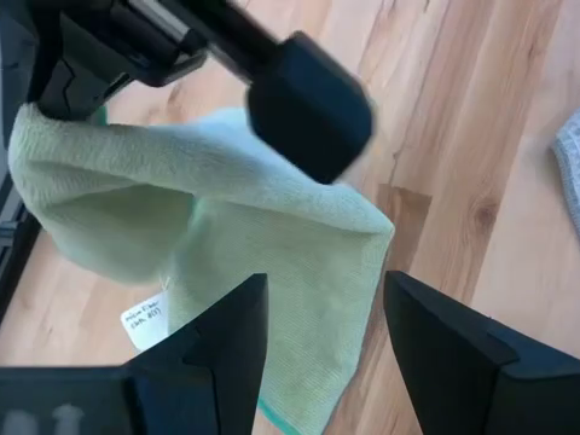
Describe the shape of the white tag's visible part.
roughly rectangular

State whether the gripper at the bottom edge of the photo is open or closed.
open

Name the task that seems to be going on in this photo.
folding a cloth

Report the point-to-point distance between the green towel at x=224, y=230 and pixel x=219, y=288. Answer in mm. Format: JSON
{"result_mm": 46}

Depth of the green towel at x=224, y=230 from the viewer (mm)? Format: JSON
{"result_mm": 316}

